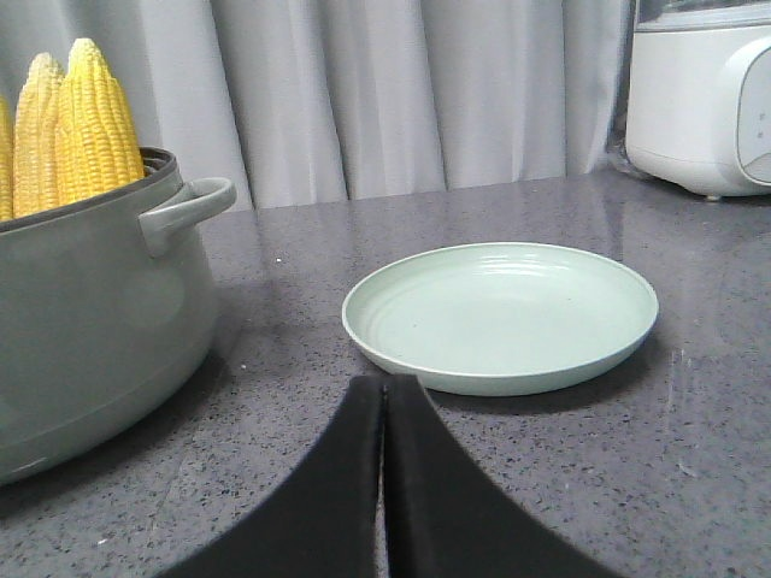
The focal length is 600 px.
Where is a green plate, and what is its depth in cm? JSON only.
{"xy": [500, 316], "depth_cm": 41.5}
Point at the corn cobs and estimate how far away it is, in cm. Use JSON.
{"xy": [90, 121], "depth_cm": 37.5}
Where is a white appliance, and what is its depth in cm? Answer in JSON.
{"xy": [705, 98], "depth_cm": 56.6}
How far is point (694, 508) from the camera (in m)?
0.250
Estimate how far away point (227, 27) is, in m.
0.721
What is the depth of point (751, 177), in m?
0.566
